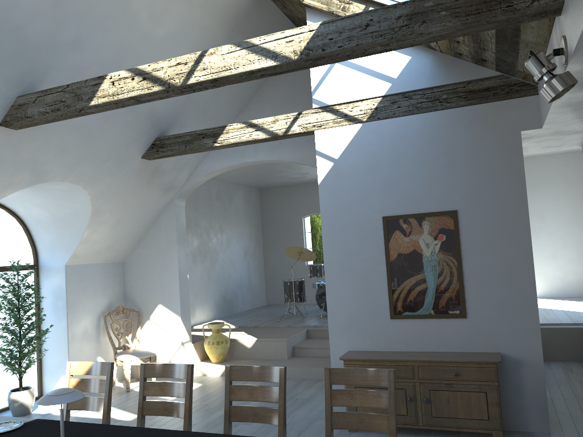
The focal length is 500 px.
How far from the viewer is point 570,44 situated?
2.83m

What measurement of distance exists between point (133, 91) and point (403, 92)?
2.70 m

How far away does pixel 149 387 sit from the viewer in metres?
3.83

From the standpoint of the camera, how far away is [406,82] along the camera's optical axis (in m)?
5.16

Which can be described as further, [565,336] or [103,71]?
[565,336]

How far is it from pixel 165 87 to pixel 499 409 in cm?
391

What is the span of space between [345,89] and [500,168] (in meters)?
1.78

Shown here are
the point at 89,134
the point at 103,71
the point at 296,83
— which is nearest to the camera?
the point at 103,71

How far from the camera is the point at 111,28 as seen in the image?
4.69 m

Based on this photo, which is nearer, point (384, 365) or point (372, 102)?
point (384, 365)

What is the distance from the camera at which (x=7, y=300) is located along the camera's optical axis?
6426 millimetres

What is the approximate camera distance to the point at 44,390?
22.9 feet

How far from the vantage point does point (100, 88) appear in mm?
4142

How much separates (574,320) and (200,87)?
6521 mm

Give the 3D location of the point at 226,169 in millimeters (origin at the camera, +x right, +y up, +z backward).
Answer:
(-976, 729, -7558)

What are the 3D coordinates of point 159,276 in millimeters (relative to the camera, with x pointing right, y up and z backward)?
(-2022, -895, -7746)

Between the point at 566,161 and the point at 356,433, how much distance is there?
8.04 m

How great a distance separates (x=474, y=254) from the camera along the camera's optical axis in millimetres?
4852

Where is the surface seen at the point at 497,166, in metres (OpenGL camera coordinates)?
(1.96, 0.50, -4.81)

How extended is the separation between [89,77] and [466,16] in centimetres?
355

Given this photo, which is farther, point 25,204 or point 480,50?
point 25,204

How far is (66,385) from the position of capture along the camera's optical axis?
411 cm

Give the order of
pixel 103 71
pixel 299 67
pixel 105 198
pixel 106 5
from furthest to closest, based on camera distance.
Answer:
1. pixel 105 198
2. pixel 103 71
3. pixel 106 5
4. pixel 299 67
